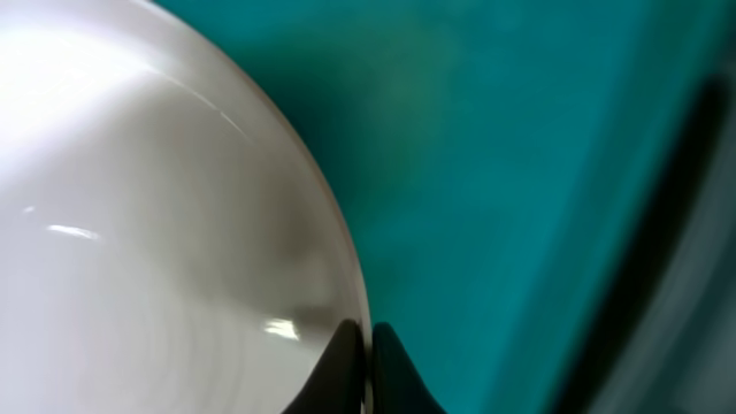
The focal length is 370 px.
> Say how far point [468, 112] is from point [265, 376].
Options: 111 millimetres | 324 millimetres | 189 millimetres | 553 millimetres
111 millimetres
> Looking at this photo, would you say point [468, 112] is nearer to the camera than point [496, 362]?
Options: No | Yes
Yes
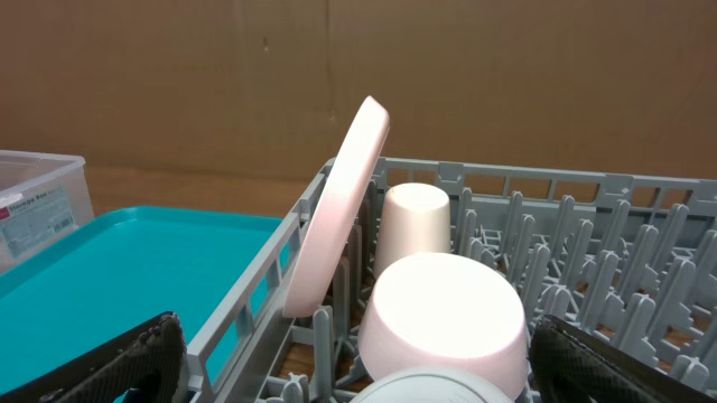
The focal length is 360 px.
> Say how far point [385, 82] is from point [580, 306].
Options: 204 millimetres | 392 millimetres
392 millimetres
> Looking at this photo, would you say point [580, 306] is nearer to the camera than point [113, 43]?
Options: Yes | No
Yes
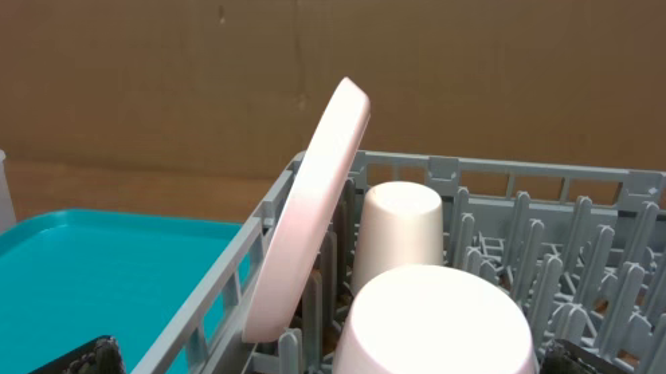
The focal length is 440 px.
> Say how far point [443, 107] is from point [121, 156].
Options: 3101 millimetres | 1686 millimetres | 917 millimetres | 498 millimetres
498 millimetres
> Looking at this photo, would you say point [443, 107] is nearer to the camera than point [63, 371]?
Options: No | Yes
No
